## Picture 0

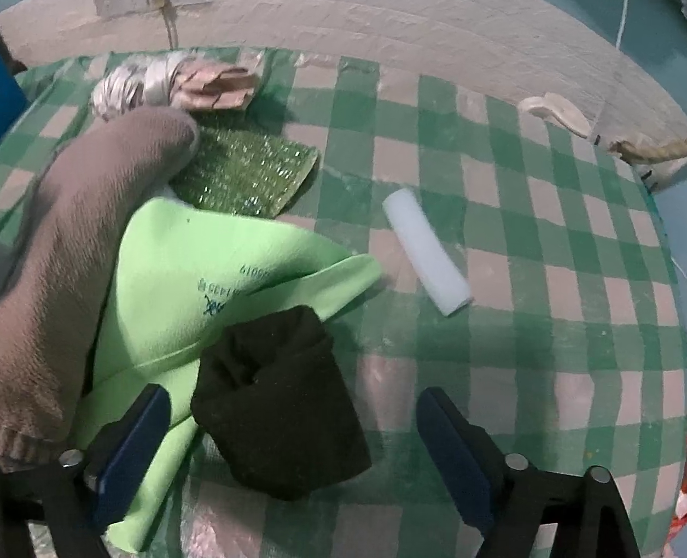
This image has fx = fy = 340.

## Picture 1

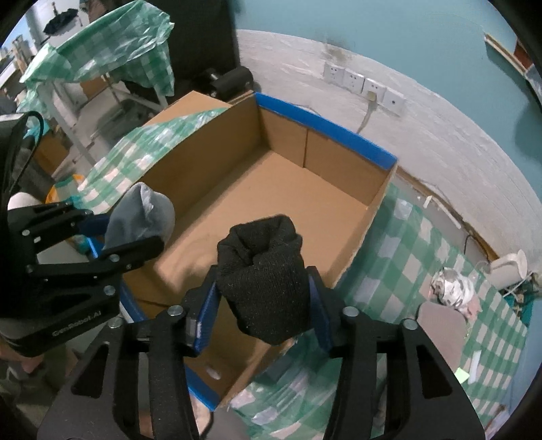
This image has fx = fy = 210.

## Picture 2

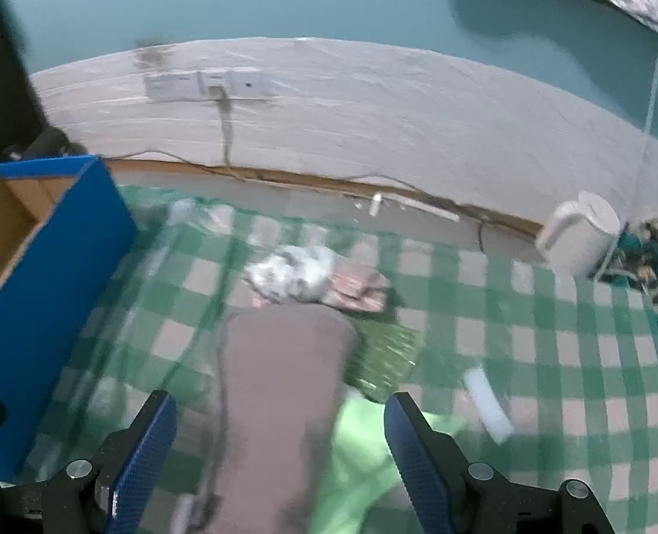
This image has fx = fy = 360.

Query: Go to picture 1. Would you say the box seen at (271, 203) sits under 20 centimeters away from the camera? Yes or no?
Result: No.
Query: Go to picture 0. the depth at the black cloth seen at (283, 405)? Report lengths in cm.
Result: I'd say 9.7 centimeters.
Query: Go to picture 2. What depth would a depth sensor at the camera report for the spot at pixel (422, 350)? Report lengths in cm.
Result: Close to 30.3 centimeters.
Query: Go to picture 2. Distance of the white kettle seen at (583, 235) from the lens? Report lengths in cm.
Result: 62.8 centimeters or so.
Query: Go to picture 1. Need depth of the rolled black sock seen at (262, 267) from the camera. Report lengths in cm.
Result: The rolled black sock seen at (262, 267) sits about 9.6 centimeters away.
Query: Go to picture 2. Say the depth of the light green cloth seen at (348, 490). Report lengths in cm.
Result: Depth: 21.2 centimeters.
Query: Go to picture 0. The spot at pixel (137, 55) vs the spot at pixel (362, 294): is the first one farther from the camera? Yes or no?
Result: Yes.
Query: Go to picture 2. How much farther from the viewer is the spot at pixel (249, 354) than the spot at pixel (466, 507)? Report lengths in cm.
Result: 19.2 centimeters.
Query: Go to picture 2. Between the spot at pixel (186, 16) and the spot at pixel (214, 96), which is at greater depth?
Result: The spot at pixel (214, 96), I'd say.
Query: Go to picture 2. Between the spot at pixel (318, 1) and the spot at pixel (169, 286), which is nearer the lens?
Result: The spot at pixel (169, 286) is closer.
